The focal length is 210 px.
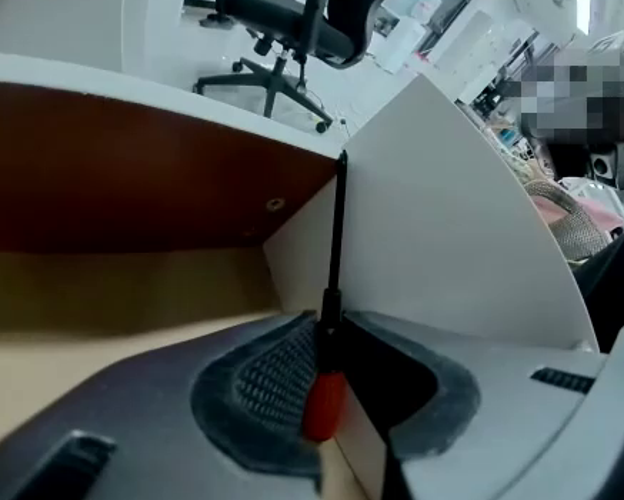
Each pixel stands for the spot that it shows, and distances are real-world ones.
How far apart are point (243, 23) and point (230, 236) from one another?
74.3 centimetres

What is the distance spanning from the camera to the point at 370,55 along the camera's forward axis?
7.813 feet

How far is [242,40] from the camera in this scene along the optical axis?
3.677ft

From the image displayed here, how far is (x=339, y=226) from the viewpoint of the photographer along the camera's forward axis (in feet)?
0.365

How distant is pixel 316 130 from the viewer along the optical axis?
998mm

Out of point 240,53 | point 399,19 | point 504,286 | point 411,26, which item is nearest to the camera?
point 504,286

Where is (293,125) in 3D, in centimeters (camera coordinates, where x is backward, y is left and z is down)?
(-94.3, 10.0, -60.7)

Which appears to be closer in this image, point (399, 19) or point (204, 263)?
point (204, 263)

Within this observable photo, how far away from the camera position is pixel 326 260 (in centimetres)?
12.4

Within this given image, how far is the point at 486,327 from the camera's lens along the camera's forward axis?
0.220 feet

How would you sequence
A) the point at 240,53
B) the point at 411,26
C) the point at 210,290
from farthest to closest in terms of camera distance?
the point at 411,26 → the point at 240,53 → the point at 210,290

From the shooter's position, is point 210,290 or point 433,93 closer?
point 433,93

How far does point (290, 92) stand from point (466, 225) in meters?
1.045

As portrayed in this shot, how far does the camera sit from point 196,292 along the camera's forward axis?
12.9cm

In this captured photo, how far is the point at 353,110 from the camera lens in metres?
1.261

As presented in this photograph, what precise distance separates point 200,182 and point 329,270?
0.079m

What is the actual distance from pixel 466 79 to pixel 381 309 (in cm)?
460.9

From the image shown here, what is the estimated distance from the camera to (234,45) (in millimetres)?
1059

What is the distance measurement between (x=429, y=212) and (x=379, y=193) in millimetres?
26

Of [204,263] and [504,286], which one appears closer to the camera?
[504,286]

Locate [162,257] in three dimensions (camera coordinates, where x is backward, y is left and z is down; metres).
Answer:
(-0.123, 0.093, 0.008)

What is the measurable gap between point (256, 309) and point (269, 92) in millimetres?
976

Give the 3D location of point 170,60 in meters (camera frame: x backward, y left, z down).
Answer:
(-0.764, 0.789, -0.950)
